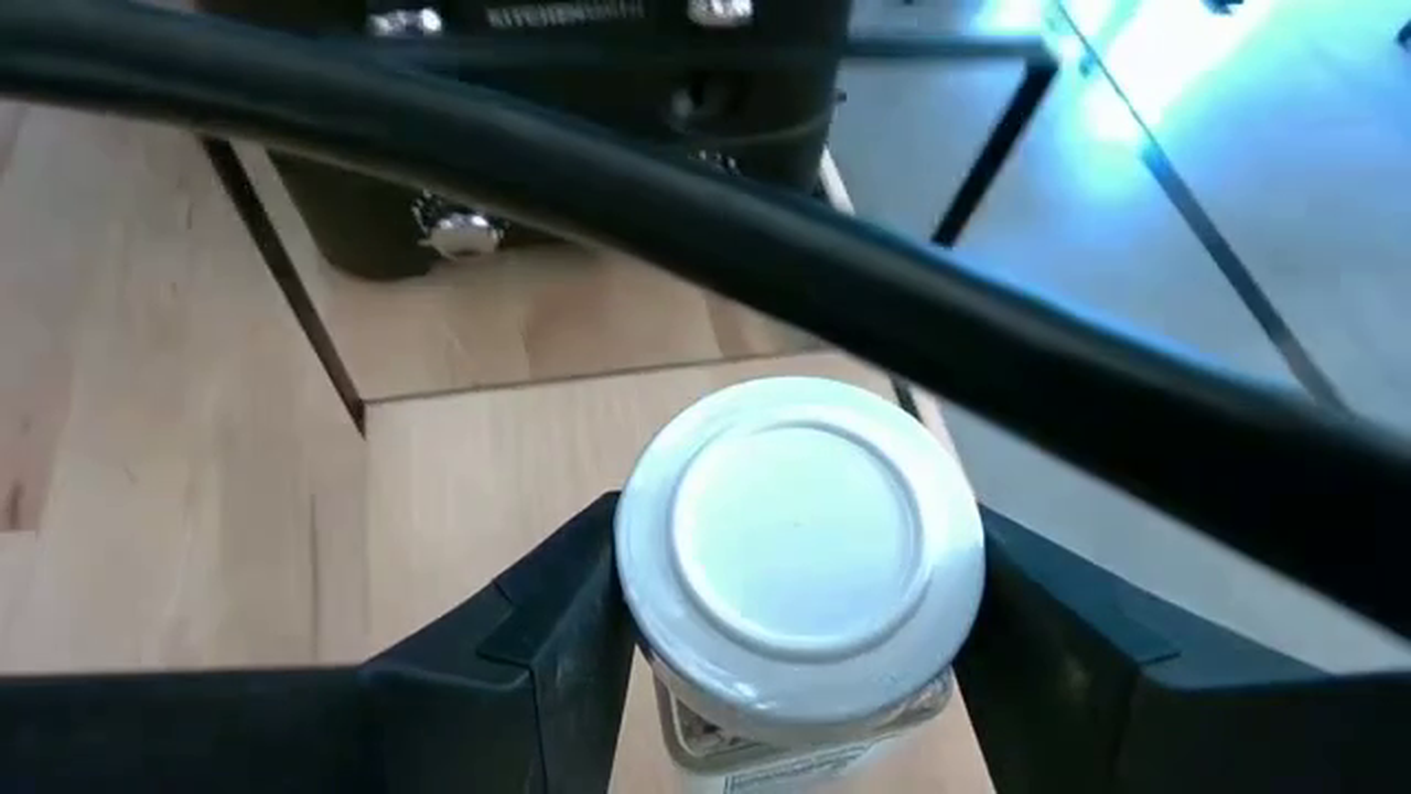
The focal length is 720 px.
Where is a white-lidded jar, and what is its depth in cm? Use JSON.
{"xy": [801, 539], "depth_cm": 8.7}
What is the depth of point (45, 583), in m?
0.247
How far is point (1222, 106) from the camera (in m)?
2.074
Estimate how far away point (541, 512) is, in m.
0.242
